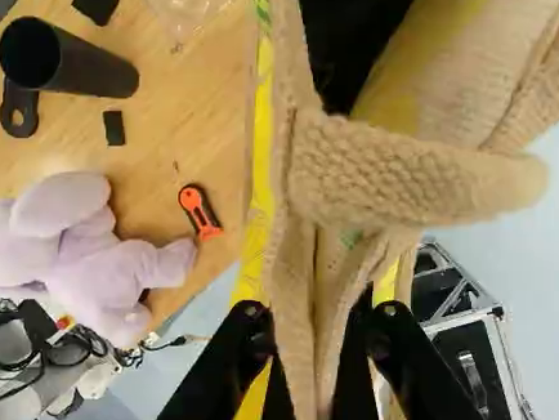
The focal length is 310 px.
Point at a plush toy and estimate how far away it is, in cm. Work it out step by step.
Position in the image: (41, 244)
Opposite edges: (57, 302), (106, 180)
Size in pixels = √((106 - 57)² + (302 - 180)²) = 131 px
Actual size ≈ 19.4 cm
Depth = focal length · actual size / size in pixels = 310 · 19.4 / 131 = 45.9 cm
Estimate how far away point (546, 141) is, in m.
1.16
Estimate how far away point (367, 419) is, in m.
0.09
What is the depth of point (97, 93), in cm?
46.1
